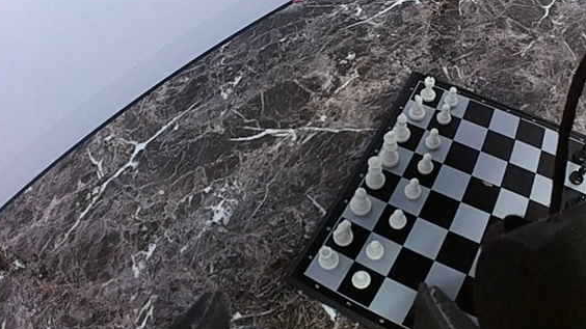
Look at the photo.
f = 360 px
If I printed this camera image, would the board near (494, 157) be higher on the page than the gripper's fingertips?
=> yes
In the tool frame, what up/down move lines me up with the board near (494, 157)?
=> down 8.3 centimeters
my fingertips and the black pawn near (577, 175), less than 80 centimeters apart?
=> yes
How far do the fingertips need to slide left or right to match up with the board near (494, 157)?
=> right 18.2 centimeters
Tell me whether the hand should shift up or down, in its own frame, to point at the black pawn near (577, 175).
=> down
